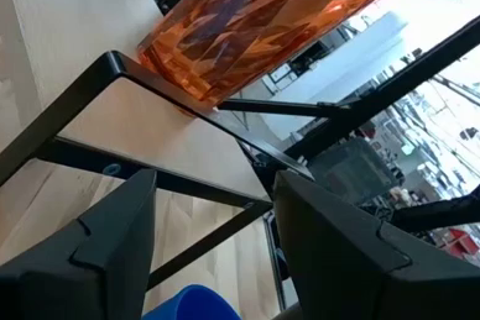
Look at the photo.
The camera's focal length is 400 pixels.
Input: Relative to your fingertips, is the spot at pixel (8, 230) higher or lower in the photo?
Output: lower
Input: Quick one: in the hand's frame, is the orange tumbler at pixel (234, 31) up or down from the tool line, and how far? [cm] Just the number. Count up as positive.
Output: 2.6
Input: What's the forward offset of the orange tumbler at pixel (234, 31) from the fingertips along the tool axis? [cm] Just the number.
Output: 13.2
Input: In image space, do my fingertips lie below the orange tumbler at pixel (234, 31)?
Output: yes
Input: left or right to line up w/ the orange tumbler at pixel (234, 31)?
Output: right
